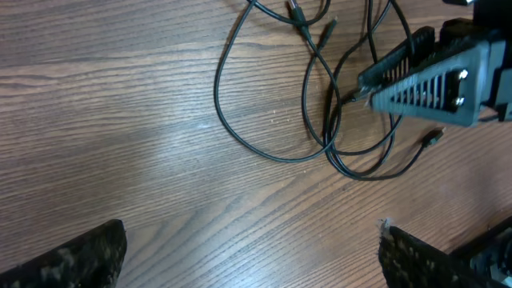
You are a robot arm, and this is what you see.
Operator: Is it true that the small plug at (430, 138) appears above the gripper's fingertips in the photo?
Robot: Yes.
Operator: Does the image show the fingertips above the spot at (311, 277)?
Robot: Yes.
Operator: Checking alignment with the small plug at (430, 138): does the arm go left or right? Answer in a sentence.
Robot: The side of the gripper that the small plug at (430, 138) is on is the right.
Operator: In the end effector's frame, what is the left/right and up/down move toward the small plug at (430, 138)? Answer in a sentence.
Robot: The alignment correction needed for the small plug at (430, 138) in the gripper's own frame is 256 millimetres right and 87 millimetres down.
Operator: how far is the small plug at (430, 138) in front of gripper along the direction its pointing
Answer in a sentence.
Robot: Measured along the approach axis, the fingertips are short of the small plug at (430, 138) by 275 millimetres.
